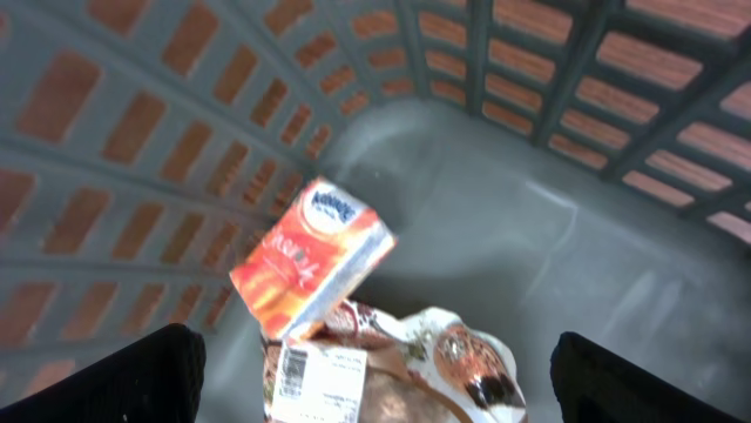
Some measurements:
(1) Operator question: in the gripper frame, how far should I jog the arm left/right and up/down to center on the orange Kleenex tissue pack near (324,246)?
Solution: Left by 2.5 cm, then down by 2.5 cm
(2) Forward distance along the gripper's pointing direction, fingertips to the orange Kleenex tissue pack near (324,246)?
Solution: About 9.0 cm
